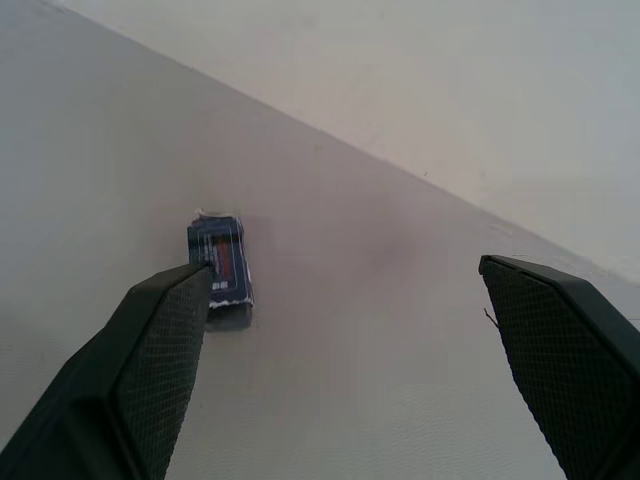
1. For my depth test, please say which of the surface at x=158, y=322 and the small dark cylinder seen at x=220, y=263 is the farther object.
small dark cylinder seen at x=220, y=263
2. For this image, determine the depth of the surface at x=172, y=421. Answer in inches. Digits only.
3
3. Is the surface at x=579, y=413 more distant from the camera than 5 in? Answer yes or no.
No
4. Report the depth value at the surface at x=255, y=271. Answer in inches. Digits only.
5
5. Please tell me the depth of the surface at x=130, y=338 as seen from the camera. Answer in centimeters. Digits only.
6
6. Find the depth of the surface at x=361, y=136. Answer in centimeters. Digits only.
15
